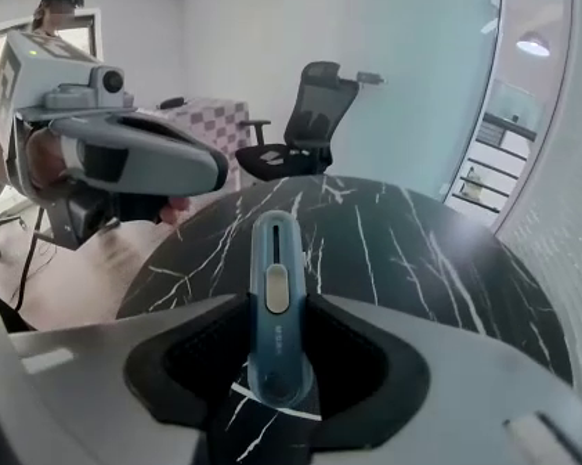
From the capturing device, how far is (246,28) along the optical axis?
1382mm

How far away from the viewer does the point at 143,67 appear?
1665mm

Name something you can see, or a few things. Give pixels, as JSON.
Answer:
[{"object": "knife", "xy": [275, 260]}]

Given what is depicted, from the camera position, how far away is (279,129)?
1861 mm

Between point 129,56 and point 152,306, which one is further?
point 129,56

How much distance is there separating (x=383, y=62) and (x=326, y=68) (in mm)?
433

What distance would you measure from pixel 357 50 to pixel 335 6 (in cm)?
40.3

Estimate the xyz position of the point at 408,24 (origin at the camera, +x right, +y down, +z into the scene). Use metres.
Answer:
(0.828, -1.349, 0.871)

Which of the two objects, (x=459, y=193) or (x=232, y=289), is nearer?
(x=232, y=289)

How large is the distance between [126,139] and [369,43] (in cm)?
174.8

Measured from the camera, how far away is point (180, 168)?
100 millimetres

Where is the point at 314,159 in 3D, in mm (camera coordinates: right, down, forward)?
(152, -457, 1262)

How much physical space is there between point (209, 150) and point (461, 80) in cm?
173.5

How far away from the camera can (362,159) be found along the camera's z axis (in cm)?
164.0

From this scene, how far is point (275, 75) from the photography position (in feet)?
5.104

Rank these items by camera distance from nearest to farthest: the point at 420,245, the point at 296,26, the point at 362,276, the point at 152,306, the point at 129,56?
the point at 152,306, the point at 362,276, the point at 420,245, the point at 296,26, the point at 129,56

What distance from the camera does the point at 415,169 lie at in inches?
58.16

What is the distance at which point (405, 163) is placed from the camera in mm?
1490
